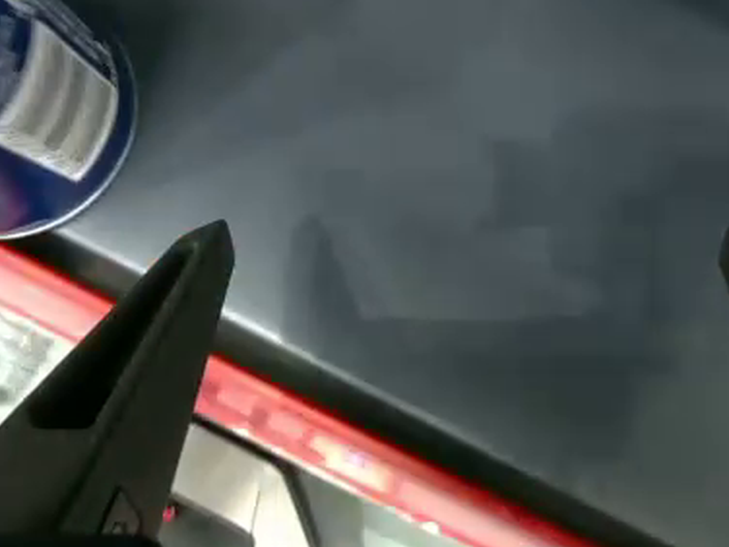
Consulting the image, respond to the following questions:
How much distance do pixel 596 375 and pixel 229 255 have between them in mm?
99

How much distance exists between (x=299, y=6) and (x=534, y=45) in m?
0.07

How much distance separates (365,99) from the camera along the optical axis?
0.18m

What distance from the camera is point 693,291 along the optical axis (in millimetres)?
168

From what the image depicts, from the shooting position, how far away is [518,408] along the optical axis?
165 mm

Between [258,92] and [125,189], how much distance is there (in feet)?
0.15

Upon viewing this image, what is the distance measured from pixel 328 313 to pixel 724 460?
112 mm

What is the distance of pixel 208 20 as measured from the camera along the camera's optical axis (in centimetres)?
18.5

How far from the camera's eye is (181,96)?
0.18 metres

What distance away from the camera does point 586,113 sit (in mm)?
177

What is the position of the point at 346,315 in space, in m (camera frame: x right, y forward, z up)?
(-0.004, 0.170, -0.011)

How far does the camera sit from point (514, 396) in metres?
0.17

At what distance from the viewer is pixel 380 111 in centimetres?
17.9

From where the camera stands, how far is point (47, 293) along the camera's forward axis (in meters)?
0.18

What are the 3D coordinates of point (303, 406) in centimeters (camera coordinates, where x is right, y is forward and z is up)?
(-1.5, 16.7, -3.4)

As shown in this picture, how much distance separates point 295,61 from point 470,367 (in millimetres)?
98

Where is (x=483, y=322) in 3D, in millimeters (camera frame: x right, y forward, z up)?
(33, 168, -13)

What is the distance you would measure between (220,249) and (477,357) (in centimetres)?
7.3
